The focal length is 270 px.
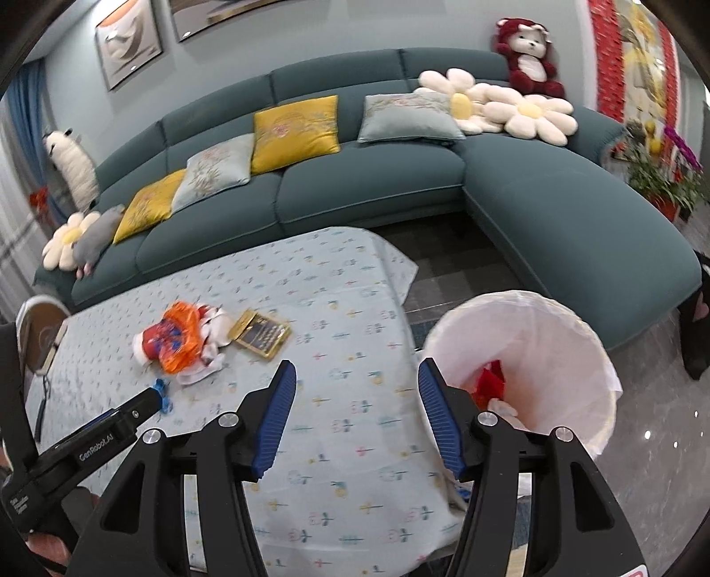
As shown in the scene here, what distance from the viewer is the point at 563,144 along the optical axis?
2.753 ft

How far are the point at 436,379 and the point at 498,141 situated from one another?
1179 mm

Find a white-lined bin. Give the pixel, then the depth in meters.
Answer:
(545, 337), 0.320 meters

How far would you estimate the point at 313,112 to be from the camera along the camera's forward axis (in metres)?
1.011

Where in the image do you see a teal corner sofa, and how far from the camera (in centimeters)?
(399, 186), 87.2 centimeters

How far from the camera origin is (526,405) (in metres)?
0.369

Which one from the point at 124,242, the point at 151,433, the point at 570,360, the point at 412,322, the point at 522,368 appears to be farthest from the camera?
the point at 124,242

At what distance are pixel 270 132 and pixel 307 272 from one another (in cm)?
94.1

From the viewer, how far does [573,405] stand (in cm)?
26.9

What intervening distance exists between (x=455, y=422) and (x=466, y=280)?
0.970 metres

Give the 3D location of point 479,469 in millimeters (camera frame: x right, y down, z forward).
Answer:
(36, 51, 64)

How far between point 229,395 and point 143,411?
192 millimetres

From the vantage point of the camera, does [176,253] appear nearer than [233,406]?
No

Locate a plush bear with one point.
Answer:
(528, 57)

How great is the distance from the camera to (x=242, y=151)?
1041 mm

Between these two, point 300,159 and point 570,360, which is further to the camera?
point 300,159

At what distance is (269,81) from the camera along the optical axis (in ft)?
3.479

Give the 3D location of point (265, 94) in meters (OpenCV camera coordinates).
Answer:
(-0.480, -1.073, 1.098)

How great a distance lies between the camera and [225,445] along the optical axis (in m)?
0.068

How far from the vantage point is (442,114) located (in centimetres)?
90.0
